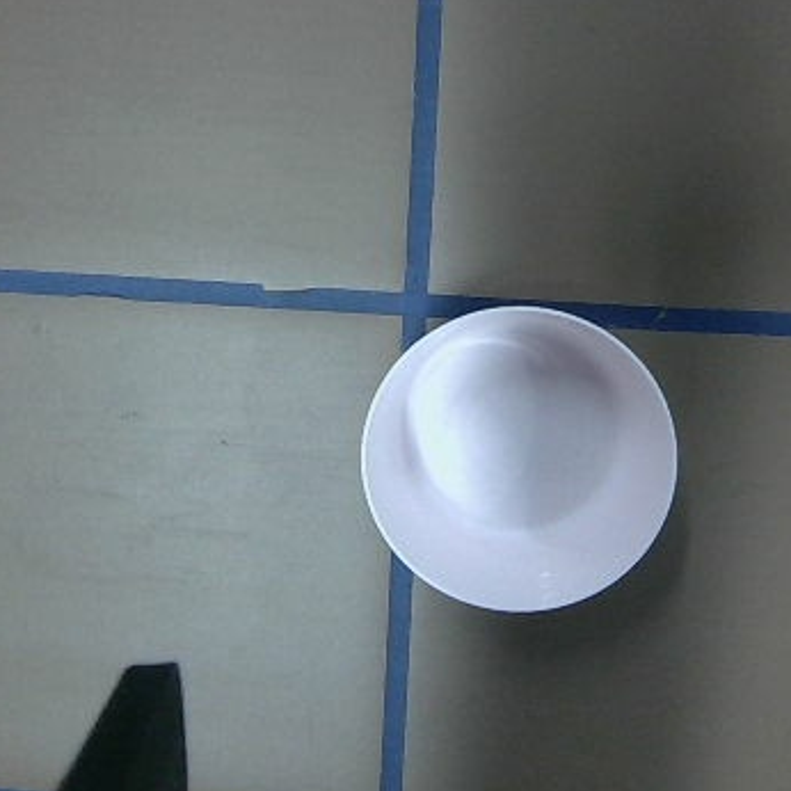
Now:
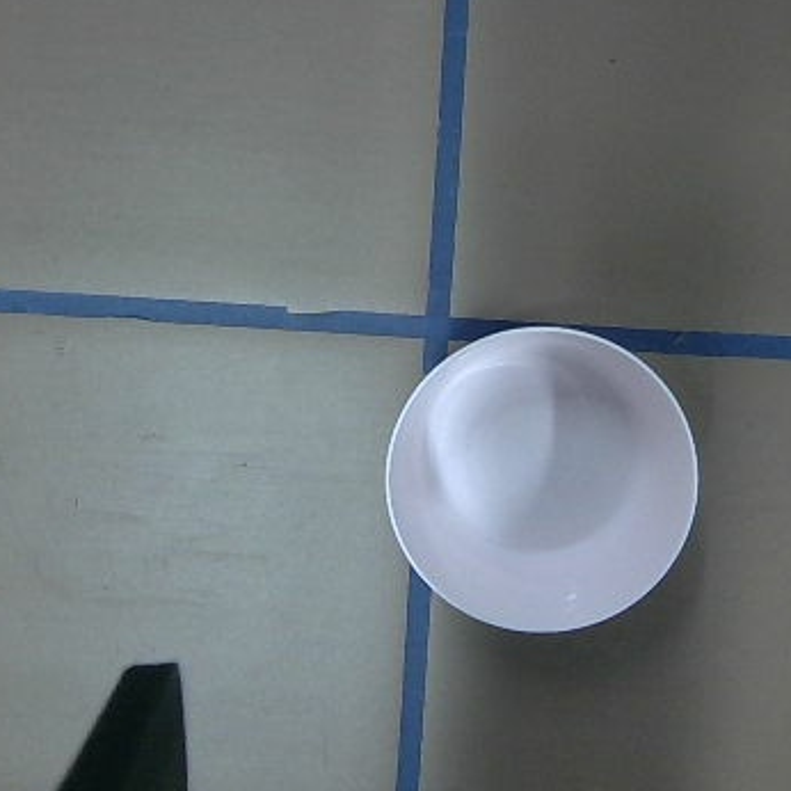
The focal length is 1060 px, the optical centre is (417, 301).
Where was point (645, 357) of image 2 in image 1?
[624, 336]
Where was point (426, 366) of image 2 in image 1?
[403, 344]
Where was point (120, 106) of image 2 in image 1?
[89, 81]
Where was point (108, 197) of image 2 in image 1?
[80, 175]
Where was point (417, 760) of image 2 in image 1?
[400, 733]
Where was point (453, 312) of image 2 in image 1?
[431, 288]
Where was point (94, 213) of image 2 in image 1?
[67, 191]
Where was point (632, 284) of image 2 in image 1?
[613, 259]
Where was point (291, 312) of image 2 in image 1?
[267, 289]
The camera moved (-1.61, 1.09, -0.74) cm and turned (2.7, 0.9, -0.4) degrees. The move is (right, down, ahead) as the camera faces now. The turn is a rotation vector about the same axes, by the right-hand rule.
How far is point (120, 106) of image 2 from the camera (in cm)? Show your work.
In image 1: (89, 81)
Lens distortion: small
Corrected for the turn = (89, 81) rotated by (-2.7, -0.9, 0.4) degrees = (75, 129)
Disparity in x = 75 - 120 = -45 px
Pixels from centre = 75 - 417 = -342 px
Depth = (focal length * move right - pixels from centre * move ahead) / disparity = (1060 * (-1.61) - (-342) * (-0.74)) / (-45) = (-1706.6 - 253.08) / (-45) = -1959.68 / (-45) = 43.5 cm
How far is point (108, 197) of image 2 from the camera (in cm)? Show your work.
In image 1: (80, 175)
Lens distortion: small
Corrected for the turn = (80, 175) rotated by (-2.7, -0.9, 0.4) degrees = (64, 222)
Disparity in x = 64 - 108 = -44 px
Pixels from centre = 64 - 417 = -353 px
Depth = (focal length * move right - pixels from centre * move ahead) / disparity = (1060 * (-1.61) - (-353) * (-0.74)) / (-44) = (-1706.6 - 261.22) / (-44) = -1967.82 / (-44) = 44.7 cm
